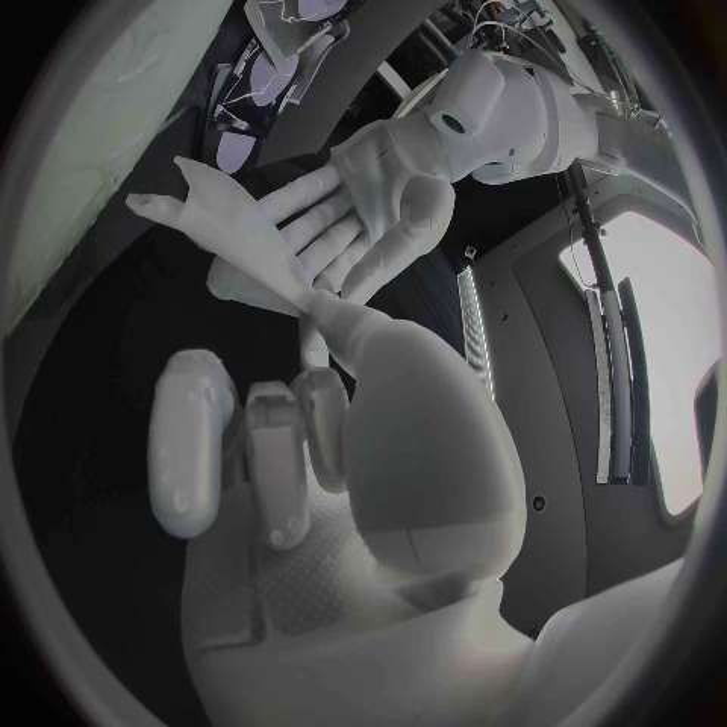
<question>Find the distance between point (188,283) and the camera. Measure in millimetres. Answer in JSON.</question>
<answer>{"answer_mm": 422}</answer>
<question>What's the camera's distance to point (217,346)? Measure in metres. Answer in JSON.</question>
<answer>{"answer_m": 0.457}</answer>
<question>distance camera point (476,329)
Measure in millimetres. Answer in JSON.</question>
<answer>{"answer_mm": 1928}</answer>
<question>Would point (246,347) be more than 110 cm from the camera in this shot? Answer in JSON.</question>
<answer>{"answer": false}</answer>
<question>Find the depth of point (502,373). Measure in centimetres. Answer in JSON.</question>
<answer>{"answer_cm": 148.1}</answer>
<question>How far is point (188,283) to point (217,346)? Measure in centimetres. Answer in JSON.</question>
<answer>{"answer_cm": 16.7}</answer>
